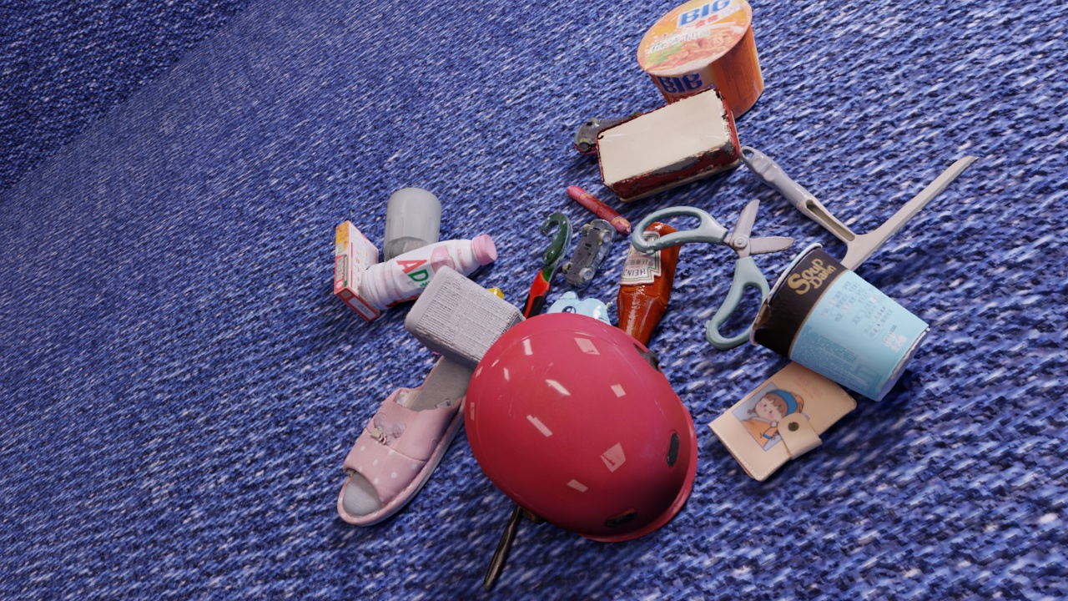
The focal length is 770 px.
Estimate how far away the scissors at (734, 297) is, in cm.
81.0
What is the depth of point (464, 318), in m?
0.856
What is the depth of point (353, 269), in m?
1.153
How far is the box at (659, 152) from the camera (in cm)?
95.4
